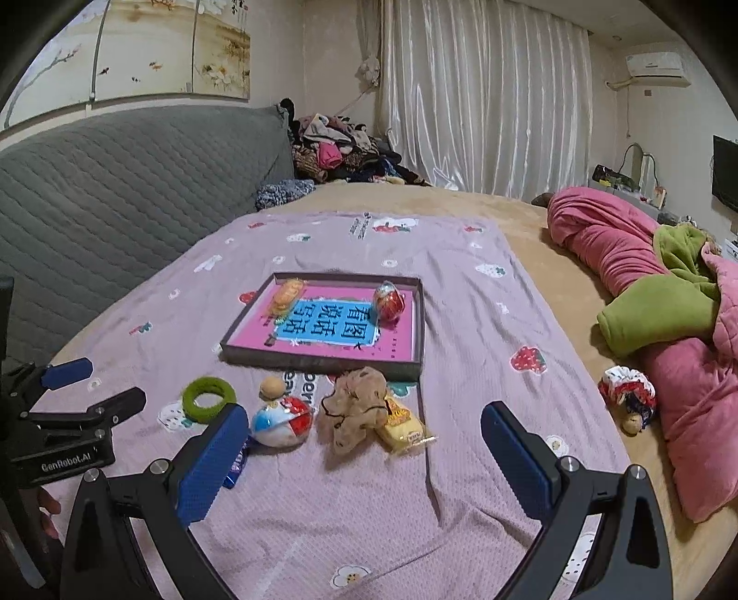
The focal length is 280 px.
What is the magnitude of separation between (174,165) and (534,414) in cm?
120.2

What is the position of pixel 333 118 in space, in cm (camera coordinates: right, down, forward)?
(-26.1, -158.4, 177.5)

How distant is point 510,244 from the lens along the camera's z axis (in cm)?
77.3

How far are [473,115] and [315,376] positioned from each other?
104.44 inches

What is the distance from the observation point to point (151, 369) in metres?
0.364

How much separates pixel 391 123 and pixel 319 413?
2.589 m

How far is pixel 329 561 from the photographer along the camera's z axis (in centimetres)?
17.9

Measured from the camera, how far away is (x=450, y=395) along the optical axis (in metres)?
0.338

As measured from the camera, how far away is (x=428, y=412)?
317 millimetres

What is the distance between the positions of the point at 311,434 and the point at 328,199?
3.941 ft

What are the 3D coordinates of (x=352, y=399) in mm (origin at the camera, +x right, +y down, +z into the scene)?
(-15, 83, 297)

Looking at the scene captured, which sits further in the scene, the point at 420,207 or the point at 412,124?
the point at 412,124

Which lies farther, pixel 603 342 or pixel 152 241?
pixel 152 241

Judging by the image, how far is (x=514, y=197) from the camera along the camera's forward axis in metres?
2.305

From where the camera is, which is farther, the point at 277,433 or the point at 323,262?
the point at 323,262

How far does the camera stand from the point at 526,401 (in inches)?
12.46

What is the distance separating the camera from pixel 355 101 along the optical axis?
2.063 metres
